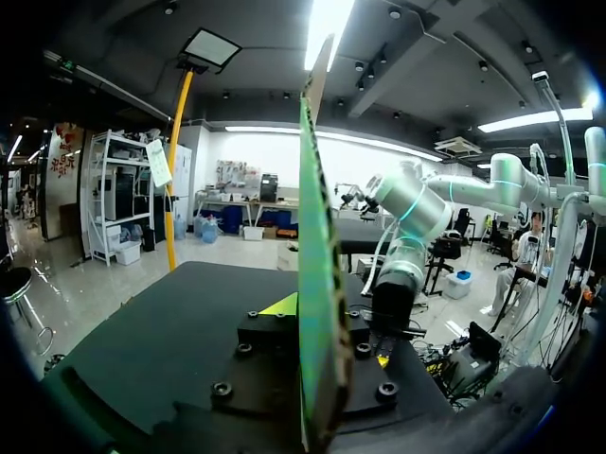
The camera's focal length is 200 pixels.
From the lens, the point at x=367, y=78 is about 267.0 cm away.
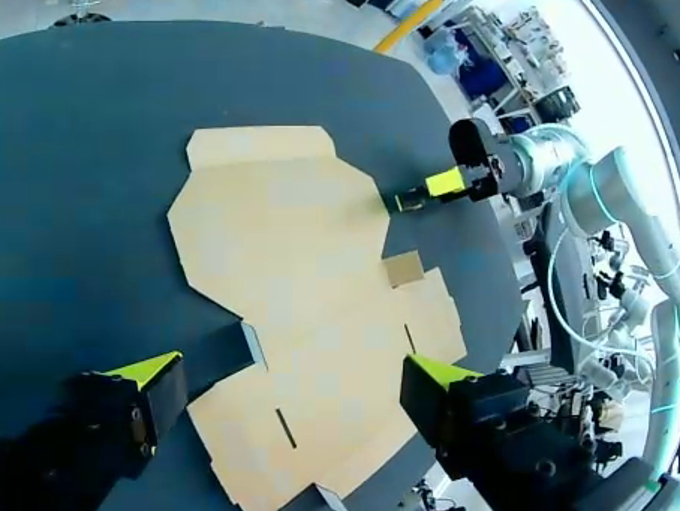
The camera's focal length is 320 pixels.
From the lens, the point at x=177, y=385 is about 8.8 cm away.
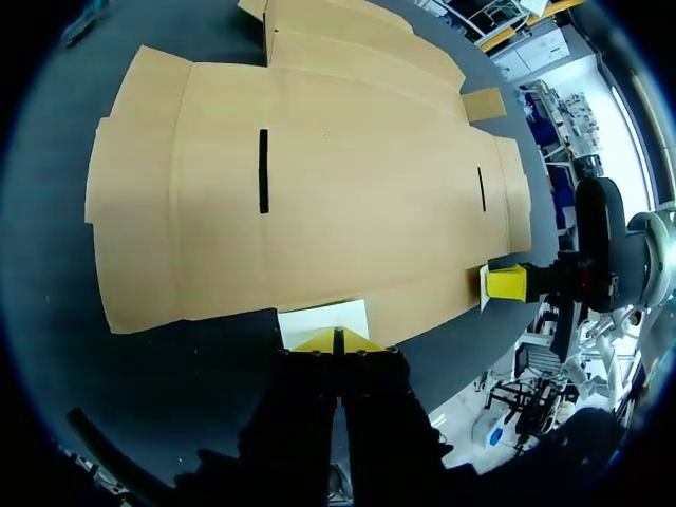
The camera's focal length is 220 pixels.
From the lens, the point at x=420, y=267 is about 13.9 cm away.
